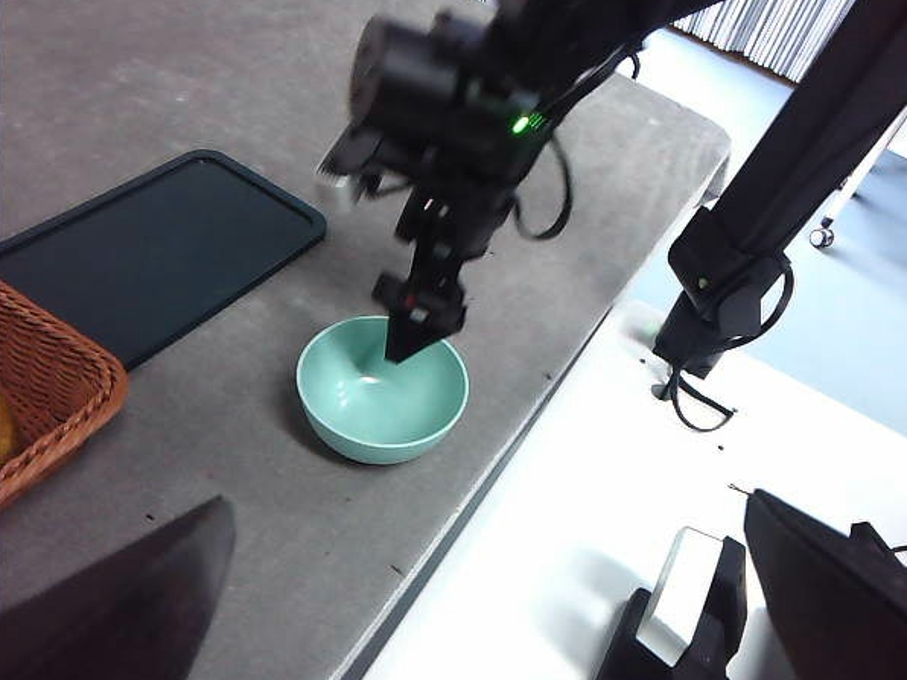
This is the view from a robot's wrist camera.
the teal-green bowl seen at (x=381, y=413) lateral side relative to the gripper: left
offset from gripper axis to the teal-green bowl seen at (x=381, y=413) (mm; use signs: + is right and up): [-87, -165]
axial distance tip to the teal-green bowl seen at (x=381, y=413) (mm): 378
